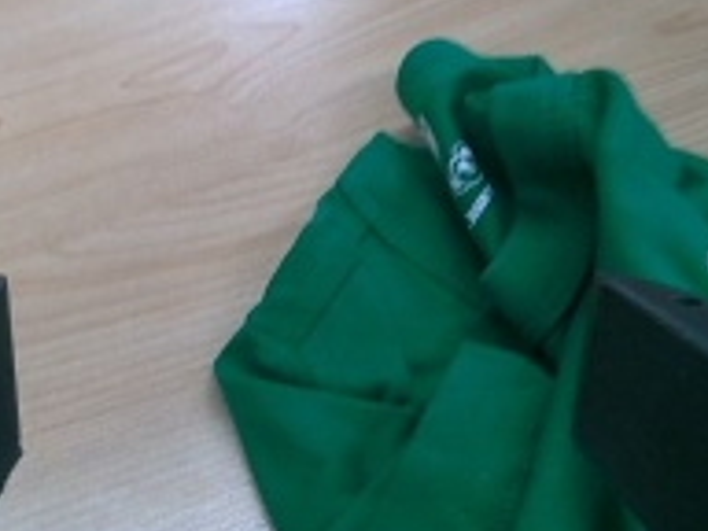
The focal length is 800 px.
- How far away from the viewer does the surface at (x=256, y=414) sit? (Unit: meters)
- Approximately 0.172 m.
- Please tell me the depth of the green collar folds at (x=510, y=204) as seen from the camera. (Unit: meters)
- Approximately 0.198 m.
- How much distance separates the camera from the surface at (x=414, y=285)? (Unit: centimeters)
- Estimated at 20.1 cm.
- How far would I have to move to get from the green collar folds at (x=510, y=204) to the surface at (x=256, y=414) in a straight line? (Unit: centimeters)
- About 7.8 cm, straight-line.
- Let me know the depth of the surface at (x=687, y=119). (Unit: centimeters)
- The depth is 26.0 cm.
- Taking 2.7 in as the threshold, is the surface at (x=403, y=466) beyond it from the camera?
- Yes
